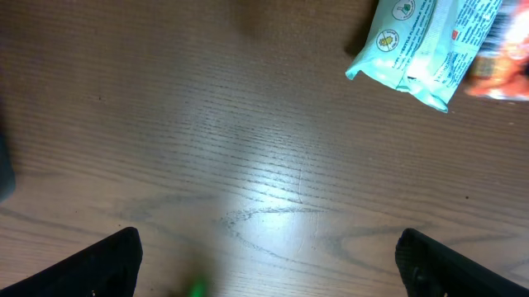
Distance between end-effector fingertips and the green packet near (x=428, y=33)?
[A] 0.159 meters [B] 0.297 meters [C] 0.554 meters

[A] 0.159 meters

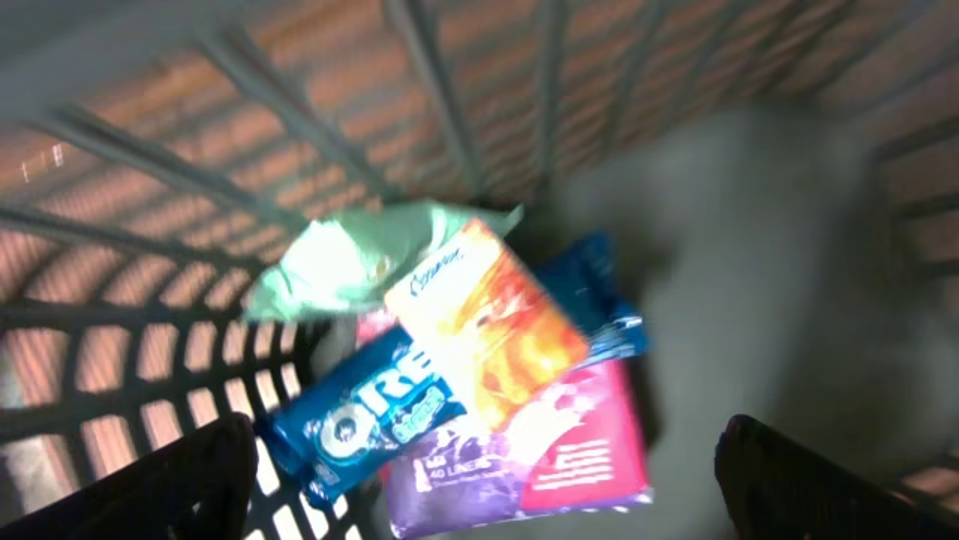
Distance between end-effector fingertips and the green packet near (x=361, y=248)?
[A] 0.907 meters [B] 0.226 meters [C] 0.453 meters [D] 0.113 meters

[D] 0.113 meters

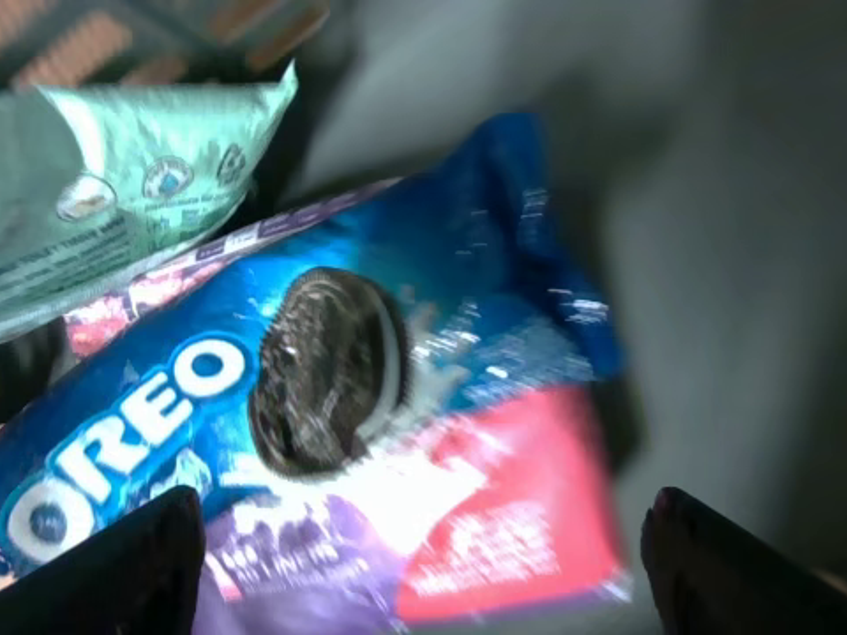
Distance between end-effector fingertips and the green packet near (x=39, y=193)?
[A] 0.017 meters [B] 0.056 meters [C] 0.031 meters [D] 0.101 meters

[D] 0.101 meters

